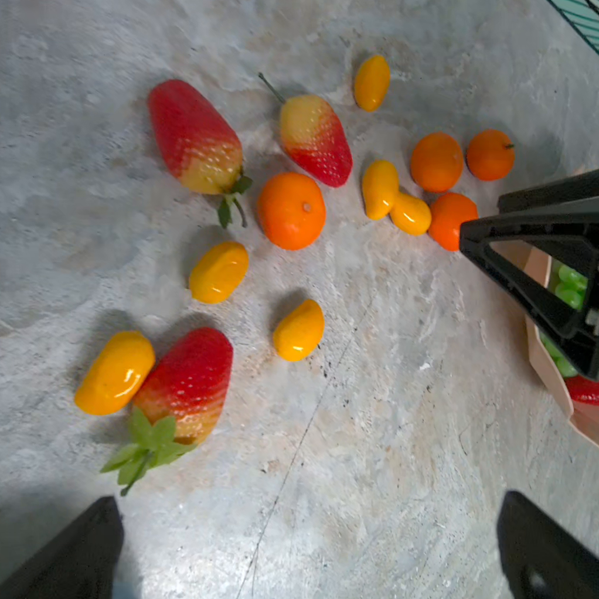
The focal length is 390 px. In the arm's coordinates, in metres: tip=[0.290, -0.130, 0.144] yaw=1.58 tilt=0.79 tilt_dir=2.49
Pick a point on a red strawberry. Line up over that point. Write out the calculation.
Red strawberry: pixel (177, 402)
Where the gripper would land: (192, 426)
Error right in the image: about -0.007 m
Error up in the image: about 0.011 m
Image right, in the arm's axes = (cos(yaw), sin(yaw)) = (cos(1.58), sin(1.58)) = (-0.009, 1.000)
Image up, in the arm's axes = (-sin(yaw), cos(yaw)) = (-1.000, -0.009)
Move = error right * image right + error up * image up = -0.007 * (-0.009, 1.000) + 0.011 * (-1.000, -0.009) = (-0.011, -0.007) m
Target = tip + move = (0.290, -0.130) + (-0.011, -0.007) = (0.279, -0.137) m
Length of the move = sqrt((-0.011)^2 + (-0.007)^2) = 0.013 m
Lined up already (within 0.02 m)? 0.013 < 0.02, so yes
